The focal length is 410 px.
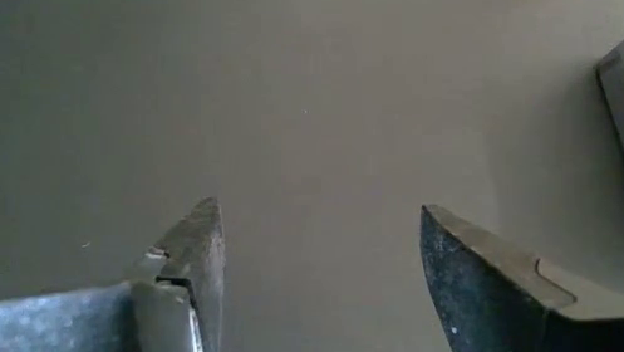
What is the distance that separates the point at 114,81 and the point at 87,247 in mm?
104

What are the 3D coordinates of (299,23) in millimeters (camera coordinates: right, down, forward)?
(-9, -109, 289)

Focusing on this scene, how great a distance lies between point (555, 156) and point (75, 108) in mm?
319

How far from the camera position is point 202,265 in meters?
0.076

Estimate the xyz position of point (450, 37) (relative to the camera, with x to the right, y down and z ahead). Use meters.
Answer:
(0.104, -0.105, 0.307)

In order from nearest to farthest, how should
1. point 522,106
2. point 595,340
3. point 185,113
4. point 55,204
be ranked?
point 595,340, point 55,204, point 185,113, point 522,106

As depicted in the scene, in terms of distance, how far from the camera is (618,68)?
0.978 ft

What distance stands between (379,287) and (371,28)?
18.2 centimetres

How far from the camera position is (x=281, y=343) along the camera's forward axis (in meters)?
0.223

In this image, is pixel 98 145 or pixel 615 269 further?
pixel 615 269

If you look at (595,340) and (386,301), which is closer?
(595,340)

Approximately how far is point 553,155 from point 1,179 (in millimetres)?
350

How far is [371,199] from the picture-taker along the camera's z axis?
25.7 cm

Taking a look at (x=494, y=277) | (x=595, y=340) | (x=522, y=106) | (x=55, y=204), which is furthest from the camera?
(x=522, y=106)

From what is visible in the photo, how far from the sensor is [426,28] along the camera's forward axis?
306 millimetres

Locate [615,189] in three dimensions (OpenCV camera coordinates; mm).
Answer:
(213, 9, 289)

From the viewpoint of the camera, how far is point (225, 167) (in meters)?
0.247

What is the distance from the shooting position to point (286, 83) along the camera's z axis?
10.73 inches

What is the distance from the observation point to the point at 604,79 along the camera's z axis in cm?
31.0

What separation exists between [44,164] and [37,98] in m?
0.043

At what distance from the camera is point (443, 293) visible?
0.090 m

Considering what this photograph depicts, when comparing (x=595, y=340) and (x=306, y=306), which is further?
(x=306, y=306)

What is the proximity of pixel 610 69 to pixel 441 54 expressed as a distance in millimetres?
128
